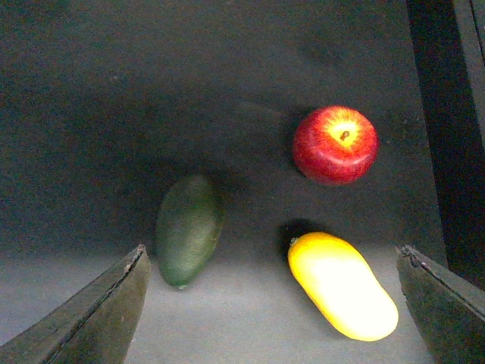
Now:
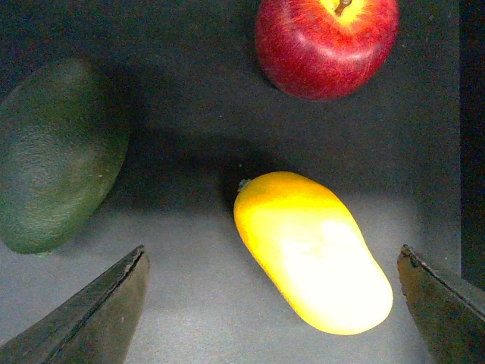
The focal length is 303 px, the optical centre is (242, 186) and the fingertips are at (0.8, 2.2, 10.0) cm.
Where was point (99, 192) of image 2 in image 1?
[213, 249]
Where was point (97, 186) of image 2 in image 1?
[213, 245]
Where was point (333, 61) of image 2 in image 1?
[342, 166]
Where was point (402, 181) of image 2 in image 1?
[398, 234]
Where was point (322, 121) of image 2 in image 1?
[339, 198]
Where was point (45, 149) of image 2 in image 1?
[188, 225]
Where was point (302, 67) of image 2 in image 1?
[324, 170]
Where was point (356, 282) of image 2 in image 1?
[370, 300]
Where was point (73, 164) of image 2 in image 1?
[203, 232]
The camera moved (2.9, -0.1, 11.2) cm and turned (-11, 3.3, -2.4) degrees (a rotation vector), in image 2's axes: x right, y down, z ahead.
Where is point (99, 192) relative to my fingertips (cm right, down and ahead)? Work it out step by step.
In image 1: (213, 249)
Lens distortion: small
With the camera's turn undone = (213, 249) rotated by (11, -3.3, 2.4) degrees = (195, 189)
Shift in x = 195 - 99 = 96 px
Pixels from centre = 195 - 242 = -47 px
Depth = (focal length * move right - pixels from centre * move ahead) / shift = (303 * 2.9 - (-47) * 11.2) / 96 = (878.7 - (-526.4)) / 96 = 1405.1 / 96 = 14.6 cm
Right of the camera = (x - centre x) * depth / focal length = (99 - 242) * 14.6 / 303 = -6.9 cm
Down from the camera = (y - centre y) * depth / focal length = (192 - 186) * 14.6 / 303 = 0.3 cm
From the fingertips = (right, down, depth) - fingertips = (-6.9, 0.3, 14.6) - (0.8, 2.2, 10.0) = (-7.7, -1.9, 4.6) cm
If I closed now, would that point be between the fingertips? no
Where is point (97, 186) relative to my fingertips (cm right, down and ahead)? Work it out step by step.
In image 1: (213, 245)
Lens distortion: small
With the camera's turn undone = (213, 245) rotated by (11, -3.3, 2.4) degrees = (195, 185)
Shift in x = 195 - 97 = 98 px
Pixels from centre = 195 - 242 = -47 px
Depth = (focal length * move right - pixels from centre * move ahead) / shift = (303 * 2.9 - (-47) * 11.2) / 98 = (878.7 - (-526.4)) / 98 = 1405.1 / 98 = 14.3 cm
Right of the camera = (x - centre x) * depth / focal length = (97 - 242) * 14.3 / 303 = -6.8 cm
Down from the camera = (y - centre y) * depth / focal length = (186 - 186) * 14.3 / 303 = 0.0 cm
From the fingertips = (right, down, depth) - fingertips = (-6.8, 0.0, 14.3) - (0.8, 2.2, 10.0) = (-7.6, -2.2, 4.3) cm
If I closed now, would that point be between the fingertips? no
